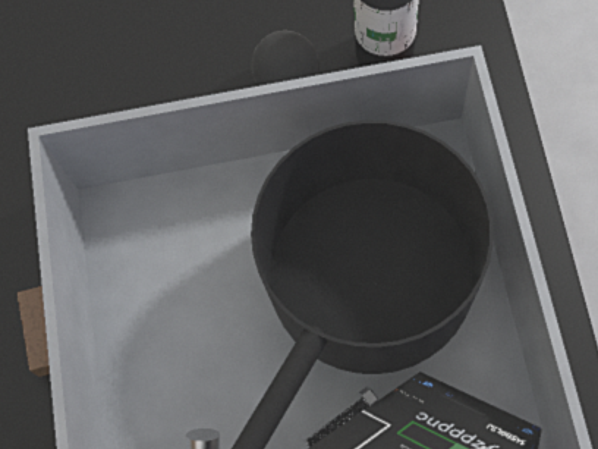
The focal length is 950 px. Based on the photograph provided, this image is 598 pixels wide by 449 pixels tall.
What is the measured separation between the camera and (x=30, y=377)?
877mm

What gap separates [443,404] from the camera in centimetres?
78.1

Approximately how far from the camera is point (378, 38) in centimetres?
90.1

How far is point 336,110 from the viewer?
0.880 meters

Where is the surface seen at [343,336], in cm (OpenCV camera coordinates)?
(4.1, 10.2, 86.2)

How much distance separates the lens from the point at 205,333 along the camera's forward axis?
877mm

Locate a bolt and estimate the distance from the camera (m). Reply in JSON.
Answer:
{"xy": [342, 417], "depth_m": 0.826}

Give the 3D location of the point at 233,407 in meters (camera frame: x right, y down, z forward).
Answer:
(-0.058, 0.164, 0.850)

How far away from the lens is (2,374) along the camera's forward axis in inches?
34.63

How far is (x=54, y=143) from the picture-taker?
0.847 meters

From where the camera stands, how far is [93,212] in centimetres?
92.9
